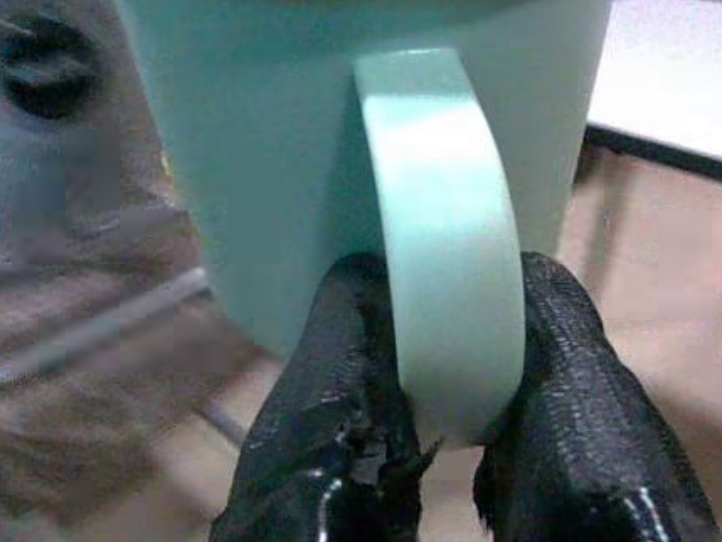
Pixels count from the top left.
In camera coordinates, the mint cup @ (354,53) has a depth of 8 cm.
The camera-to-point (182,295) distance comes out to 77 cm.
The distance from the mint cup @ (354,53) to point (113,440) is 75 cm.
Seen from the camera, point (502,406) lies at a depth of 7 cm.
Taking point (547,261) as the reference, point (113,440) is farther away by 66 cm.
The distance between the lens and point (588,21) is 9 cm.
